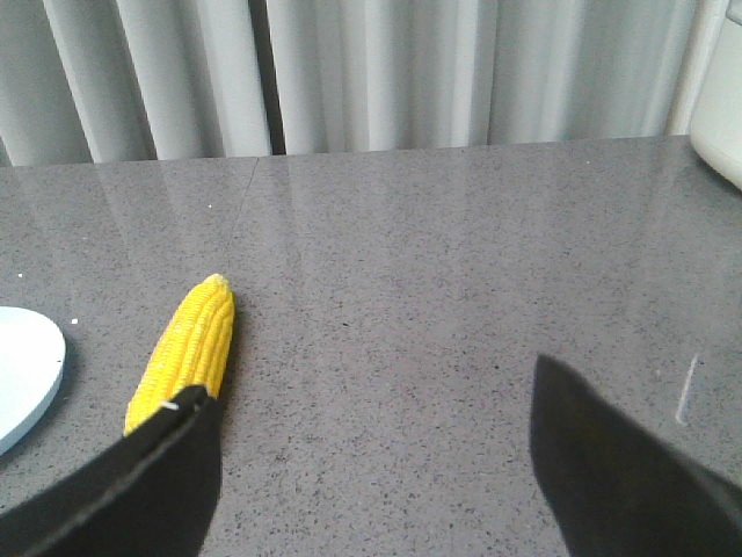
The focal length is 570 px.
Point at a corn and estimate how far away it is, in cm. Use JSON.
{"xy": [189, 356], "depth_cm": 38.0}
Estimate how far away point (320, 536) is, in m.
0.321
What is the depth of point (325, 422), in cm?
38.7
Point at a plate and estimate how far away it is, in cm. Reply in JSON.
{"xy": [31, 342], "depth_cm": 44.9}
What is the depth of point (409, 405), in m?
0.396
